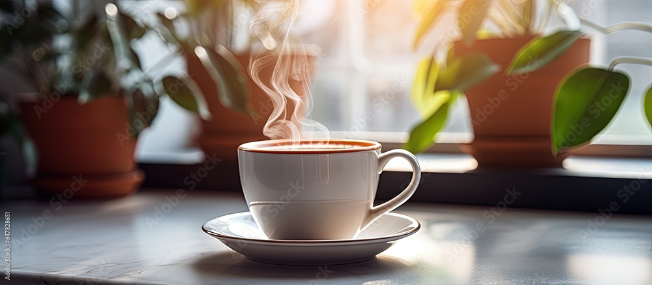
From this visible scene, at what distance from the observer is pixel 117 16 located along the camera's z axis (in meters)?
0.95

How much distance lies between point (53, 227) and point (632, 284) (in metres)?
0.66

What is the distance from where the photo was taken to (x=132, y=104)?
98 cm

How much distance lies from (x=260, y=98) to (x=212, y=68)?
3.8 inches

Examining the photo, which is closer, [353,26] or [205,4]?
[205,4]

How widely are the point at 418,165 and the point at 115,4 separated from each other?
695mm

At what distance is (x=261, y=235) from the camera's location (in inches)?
26.1

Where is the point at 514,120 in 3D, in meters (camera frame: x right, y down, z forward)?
(0.27, -0.03, 0.94)

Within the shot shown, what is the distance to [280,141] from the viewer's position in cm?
65

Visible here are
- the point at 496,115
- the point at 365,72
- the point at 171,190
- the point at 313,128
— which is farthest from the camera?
the point at 365,72

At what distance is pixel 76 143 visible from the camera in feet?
3.34

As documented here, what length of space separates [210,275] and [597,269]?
0.35 metres

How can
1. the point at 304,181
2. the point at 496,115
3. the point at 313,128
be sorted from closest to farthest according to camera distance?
the point at 304,181, the point at 496,115, the point at 313,128

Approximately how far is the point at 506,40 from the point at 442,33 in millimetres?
685

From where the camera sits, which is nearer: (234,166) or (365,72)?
(234,166)

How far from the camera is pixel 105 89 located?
0.96 meters

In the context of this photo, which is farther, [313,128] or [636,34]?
[636,34]

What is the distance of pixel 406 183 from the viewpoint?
3.20 ft

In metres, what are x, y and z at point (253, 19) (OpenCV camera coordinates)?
(-0.12, -0.21, 1.08)

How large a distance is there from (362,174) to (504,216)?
343 mm

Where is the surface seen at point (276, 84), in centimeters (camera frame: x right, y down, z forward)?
(-8, -9, 103)

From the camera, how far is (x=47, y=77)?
114cm

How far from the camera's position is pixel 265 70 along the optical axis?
1061 mm
